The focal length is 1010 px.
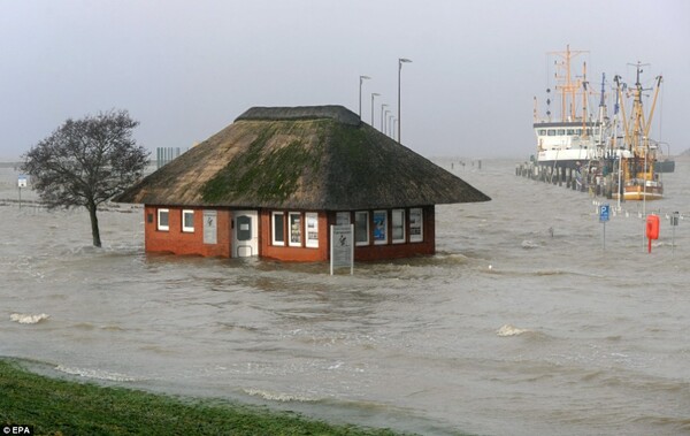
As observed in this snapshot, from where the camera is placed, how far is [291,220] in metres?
36.5

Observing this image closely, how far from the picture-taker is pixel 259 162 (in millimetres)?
38781

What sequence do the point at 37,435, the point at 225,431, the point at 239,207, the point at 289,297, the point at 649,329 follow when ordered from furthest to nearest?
the point at 239,207 → the point at 289,297 → the point at 649,329 → the point at 225,431 → the point at 37,435

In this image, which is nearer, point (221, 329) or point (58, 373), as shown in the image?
point (58, 373)

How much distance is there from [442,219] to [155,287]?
38.4 m

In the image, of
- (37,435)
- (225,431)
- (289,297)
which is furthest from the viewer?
(289,297)

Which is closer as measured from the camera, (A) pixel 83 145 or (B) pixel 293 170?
(B) pixel 293 170

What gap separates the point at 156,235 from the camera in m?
40.3

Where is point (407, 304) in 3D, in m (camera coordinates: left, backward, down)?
(-1.76, -28.39, 2.42)

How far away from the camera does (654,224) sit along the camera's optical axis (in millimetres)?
43219

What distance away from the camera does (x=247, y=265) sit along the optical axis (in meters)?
36.3

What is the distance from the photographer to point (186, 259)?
3844cm

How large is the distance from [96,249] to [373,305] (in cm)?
2236

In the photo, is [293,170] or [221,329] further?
[293,170]

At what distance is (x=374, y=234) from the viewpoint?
1451 inches

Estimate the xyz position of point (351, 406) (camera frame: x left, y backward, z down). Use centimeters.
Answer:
(-11, -1691, 315)

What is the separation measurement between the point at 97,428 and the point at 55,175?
32.8 metres

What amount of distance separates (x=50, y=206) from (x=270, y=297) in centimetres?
1849

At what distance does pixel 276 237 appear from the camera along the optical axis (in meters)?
36.9

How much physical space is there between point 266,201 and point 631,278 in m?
13.0

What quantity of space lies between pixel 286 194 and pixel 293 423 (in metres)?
21.5

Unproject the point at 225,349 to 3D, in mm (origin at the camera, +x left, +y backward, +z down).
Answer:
(2611, -22234, 2875)

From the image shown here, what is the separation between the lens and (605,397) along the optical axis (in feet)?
58.2
